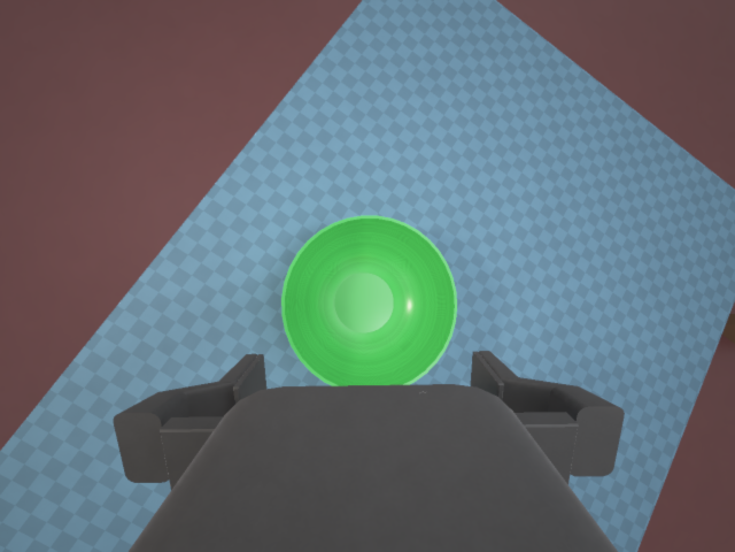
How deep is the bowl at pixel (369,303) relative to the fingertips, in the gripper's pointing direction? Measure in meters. 0.22
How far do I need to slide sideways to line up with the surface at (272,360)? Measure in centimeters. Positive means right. -11
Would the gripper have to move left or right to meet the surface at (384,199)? right
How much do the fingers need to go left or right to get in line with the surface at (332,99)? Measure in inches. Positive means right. -2
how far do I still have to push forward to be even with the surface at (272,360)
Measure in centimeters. 19
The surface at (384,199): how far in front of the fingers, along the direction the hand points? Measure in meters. 0.27
